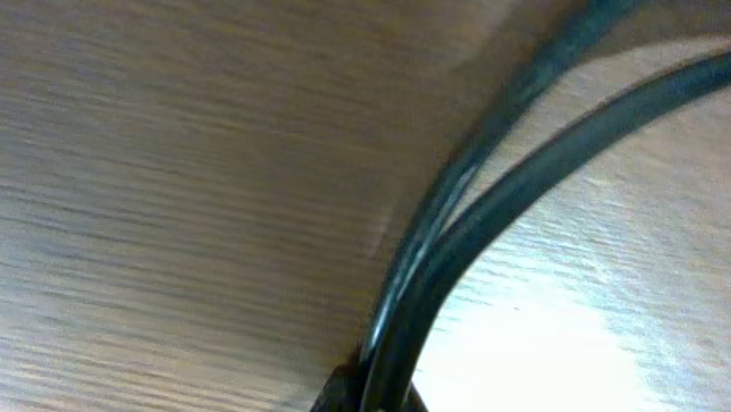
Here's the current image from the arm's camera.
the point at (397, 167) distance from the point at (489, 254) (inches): 0.9
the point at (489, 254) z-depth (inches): 3.5
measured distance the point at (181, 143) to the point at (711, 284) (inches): 3.8
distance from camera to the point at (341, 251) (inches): 3.5
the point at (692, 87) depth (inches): 3.2
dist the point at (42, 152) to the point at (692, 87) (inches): 4.2
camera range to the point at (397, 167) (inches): 3.4
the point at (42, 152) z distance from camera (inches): 3.3
